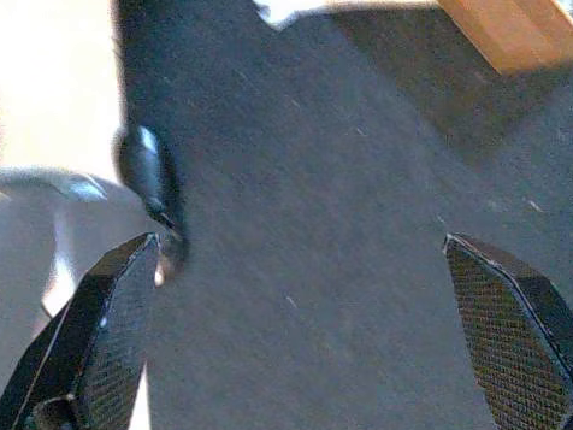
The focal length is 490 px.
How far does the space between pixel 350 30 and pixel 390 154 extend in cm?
15.7

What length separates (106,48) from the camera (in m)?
0.550

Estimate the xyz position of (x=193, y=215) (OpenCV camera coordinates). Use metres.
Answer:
(-0.115, 0.000, 0.588)

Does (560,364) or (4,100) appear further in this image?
(4,100)

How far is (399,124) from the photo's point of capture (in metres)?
0.594

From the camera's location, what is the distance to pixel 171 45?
543mm

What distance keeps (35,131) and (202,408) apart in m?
0.414

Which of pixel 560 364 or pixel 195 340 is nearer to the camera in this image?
pixel 560 364

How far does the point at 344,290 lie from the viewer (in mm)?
642

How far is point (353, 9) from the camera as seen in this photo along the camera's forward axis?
55.6cm

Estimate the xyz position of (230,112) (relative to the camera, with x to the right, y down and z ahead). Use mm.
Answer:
(-67, -122, 566)

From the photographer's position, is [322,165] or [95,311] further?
[322,165]

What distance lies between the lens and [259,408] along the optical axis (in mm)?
656

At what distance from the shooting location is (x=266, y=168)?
58.6 cm

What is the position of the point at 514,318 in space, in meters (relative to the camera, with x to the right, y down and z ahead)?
(0.039, 0.018, 0.087)

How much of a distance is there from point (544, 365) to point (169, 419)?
645 mm

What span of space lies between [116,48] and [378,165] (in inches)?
13.62

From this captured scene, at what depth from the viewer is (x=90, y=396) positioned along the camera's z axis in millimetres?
72

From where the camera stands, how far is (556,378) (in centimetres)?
7.5

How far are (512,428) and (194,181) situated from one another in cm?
51.9

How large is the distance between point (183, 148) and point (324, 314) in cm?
28.1
